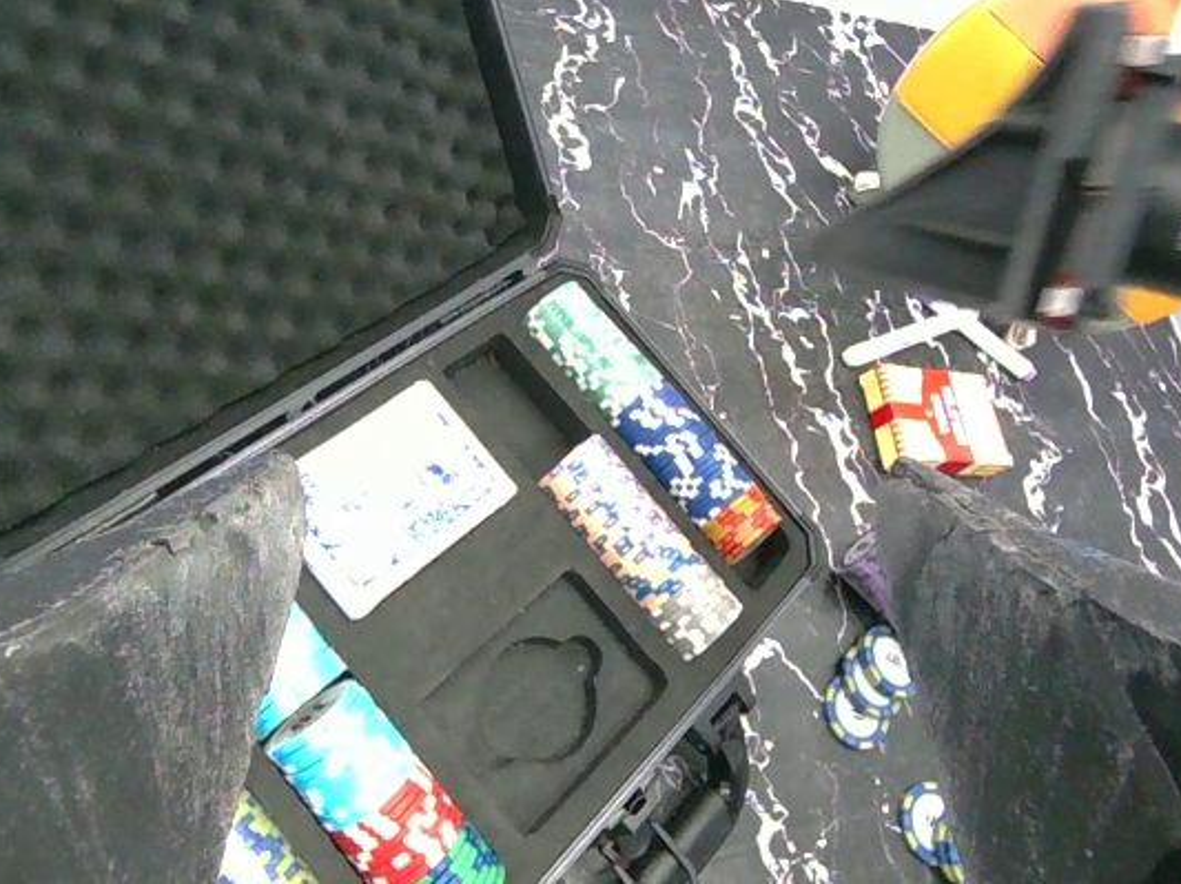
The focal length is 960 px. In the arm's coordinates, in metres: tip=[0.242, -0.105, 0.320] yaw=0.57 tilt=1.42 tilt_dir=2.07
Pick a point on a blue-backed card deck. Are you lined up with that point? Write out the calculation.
Blue-backed card deck: at (408, 484)
Going straight down, the gripper lands at: (315, 725)
Error right in the picture ≈ 0.026 m
Error up in the picture ≈ 0.100 m
Picture right, in the arm's axes = (cos(yaw), sin(yaw)) = (cos(0.57), sin(0.57)) = (0.842, 0.540)
Picture up, in the arm's axes = (-sin(yaw), cos(yaw)) = (-0.540, 0.842)
Move = error right * picture right + error up * picture up = 0.026 * (0.842, 0.540) + 0.100 * (-0.540, 0.842) = (-0.032, 0.098) m
Goal = tip + move = (0.242, -0.105) + (-0.032, 0.098) = (0.210, -0.007) m
Length of the move = sqrt((-0.032)^2 + 0.098^2) = 0.103 m
Lined up (within 0.02 m)? 0.103 >= 0.02, so no
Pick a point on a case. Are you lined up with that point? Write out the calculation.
Case: at (114, 184)
Going straight down, the gripper lands at: (315, 725)
Error right in the picture ≈ -0.109 m
Error up in the picture ≈ 0.182 m
Picture right, in the arm's axes = (cos(yaw), sin(yaw)) = (cos(0.57), sin(0.57)) = (0.842, 0.540)
Picture up, in the arm's axes = (-sin(yaw), cos(yaw)) = (-0.540, 0.842)
Move = error right * picture right + error up * picture up = -0.109 * (0.842, 0.540) + 0.182 * (-0.540, 0.842) = (-0.190, 0.094) m
Goal = tip + move = (0.242, -0.105) + (-0.190, 0.094) = (0.052, -0.011) m
Length of the move = sqrt((-0.190)^2 + 0.094^2) = 0.212 m
Lined up (within 0.02 m)? 0.212 >= 0.02, so no
